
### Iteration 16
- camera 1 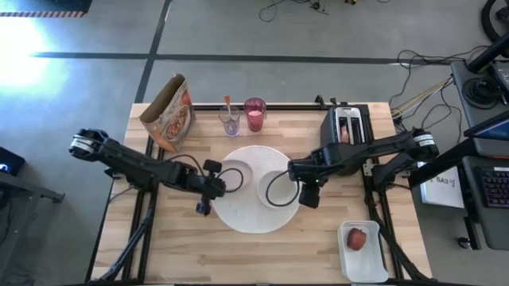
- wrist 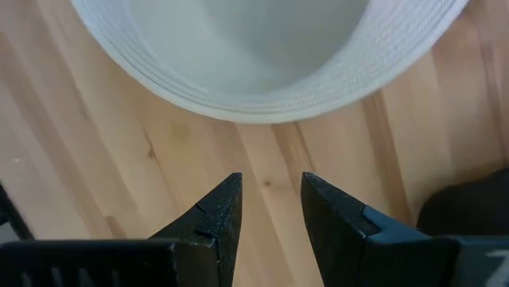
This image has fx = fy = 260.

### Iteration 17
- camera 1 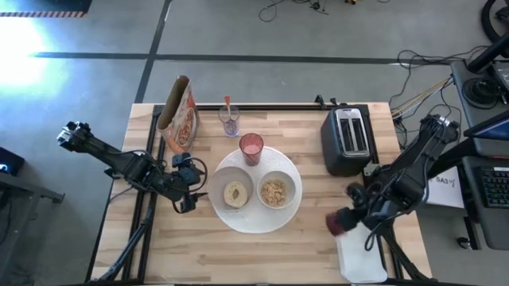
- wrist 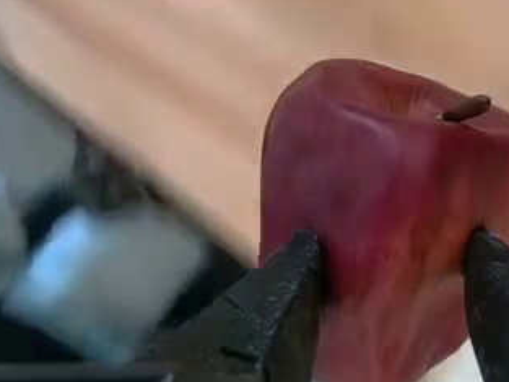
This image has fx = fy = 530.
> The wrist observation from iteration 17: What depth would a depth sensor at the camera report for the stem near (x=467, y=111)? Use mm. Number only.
98
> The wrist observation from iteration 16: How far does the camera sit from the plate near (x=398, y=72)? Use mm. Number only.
215
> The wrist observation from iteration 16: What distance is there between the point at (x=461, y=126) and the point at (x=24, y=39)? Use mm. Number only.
403
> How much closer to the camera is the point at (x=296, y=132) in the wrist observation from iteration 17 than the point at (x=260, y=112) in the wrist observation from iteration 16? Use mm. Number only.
133
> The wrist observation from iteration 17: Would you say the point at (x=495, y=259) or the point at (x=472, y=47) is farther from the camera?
point at (x=472, y=47)
